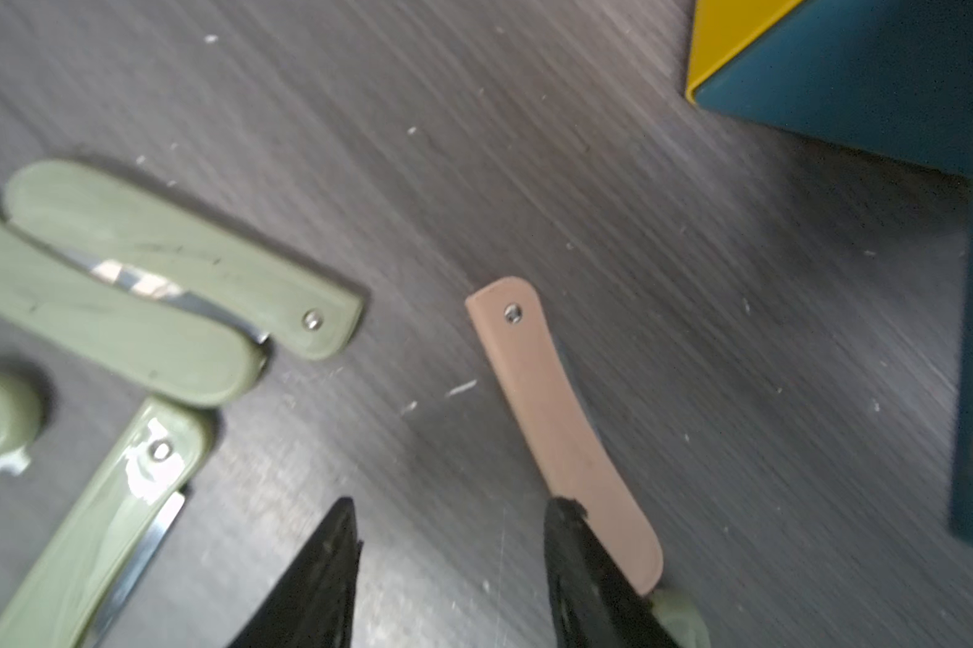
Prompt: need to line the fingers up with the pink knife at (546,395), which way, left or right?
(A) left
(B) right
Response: (B) right

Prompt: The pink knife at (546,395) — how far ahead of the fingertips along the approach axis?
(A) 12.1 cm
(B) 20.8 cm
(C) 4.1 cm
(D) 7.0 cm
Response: (C) 4.1 cm

